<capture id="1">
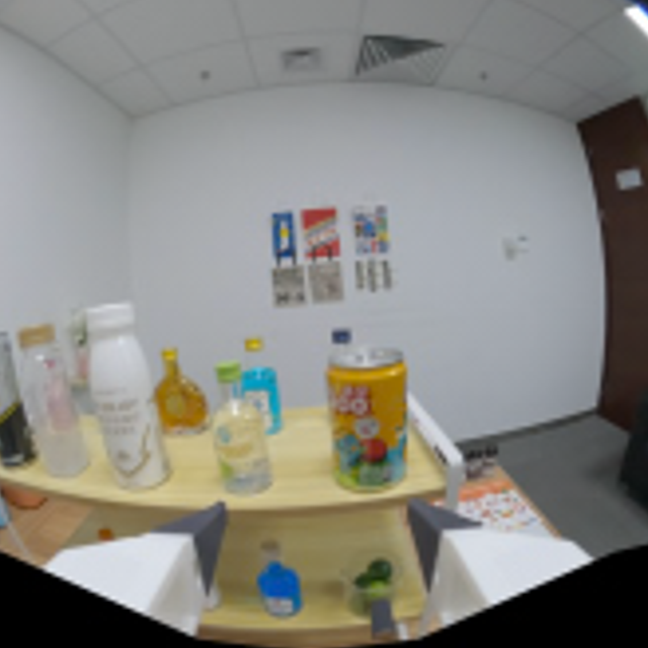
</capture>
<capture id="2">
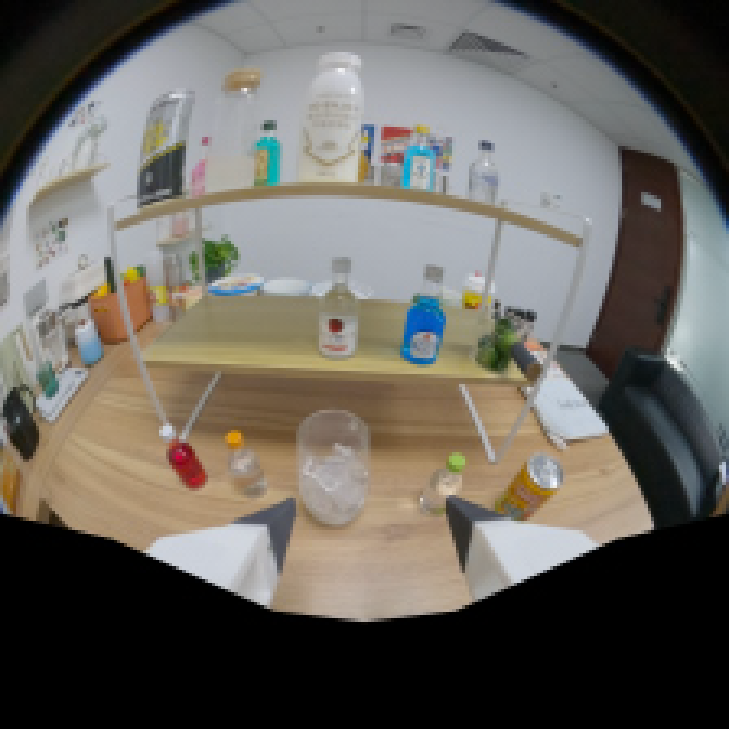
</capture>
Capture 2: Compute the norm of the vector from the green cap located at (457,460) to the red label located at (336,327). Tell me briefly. roughly 0.17 metres
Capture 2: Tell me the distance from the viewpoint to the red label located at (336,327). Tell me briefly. Roughly 0.26 metres from the viewpoint.
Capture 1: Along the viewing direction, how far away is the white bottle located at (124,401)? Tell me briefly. Maybe 0.22 metres.
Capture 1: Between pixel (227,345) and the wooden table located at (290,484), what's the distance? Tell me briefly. roughly 1.89 metres
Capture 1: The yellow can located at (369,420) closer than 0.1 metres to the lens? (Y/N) N
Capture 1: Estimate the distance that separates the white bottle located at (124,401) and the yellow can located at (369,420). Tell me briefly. Estimated: 0.18 metres.
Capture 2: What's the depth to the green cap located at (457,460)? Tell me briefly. 0.26 metres or so.
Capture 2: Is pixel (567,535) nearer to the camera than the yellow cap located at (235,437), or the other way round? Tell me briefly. Pixel (567,535), by the look of it.
